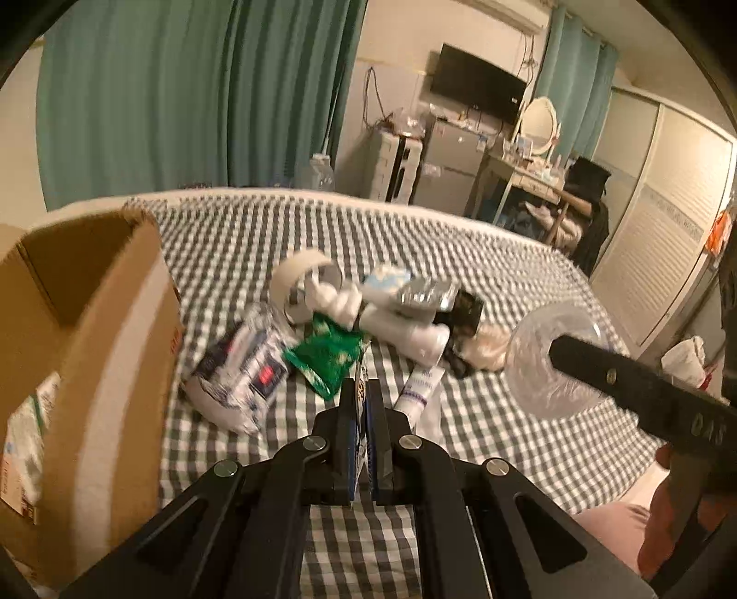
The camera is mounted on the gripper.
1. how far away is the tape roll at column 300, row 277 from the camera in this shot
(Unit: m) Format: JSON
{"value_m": 0.267}
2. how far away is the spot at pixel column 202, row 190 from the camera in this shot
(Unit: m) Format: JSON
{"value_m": 0.495}
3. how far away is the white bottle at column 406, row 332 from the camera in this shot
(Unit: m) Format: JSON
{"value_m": 0.292}
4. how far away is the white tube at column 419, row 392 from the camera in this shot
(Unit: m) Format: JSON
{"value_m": 0.281}
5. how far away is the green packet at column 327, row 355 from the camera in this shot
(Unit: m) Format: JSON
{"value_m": 0.272}
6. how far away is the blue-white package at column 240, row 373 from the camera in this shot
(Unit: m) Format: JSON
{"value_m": 0.224}
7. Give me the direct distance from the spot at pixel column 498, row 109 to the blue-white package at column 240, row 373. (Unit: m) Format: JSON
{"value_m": 2.323}
